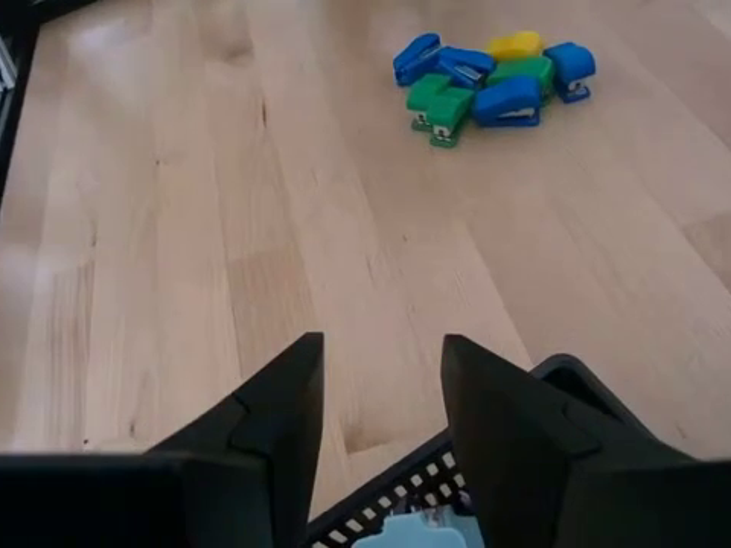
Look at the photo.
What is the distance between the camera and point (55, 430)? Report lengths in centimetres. Around 26.6 centimetres.
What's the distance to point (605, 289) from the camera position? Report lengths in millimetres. Roughly 241 millimetres from the viewpoint.
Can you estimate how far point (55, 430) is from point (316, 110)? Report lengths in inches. About 10.3 inches.
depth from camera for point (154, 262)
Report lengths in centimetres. Looks like 31.3 centimetres.
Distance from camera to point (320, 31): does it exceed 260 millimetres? yes
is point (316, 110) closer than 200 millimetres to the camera no
